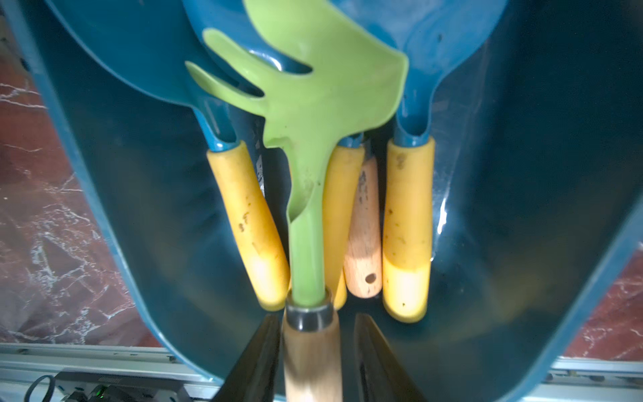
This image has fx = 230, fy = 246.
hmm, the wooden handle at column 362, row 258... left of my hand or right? Right
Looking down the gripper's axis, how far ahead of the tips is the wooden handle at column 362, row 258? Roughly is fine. 3 centimeters
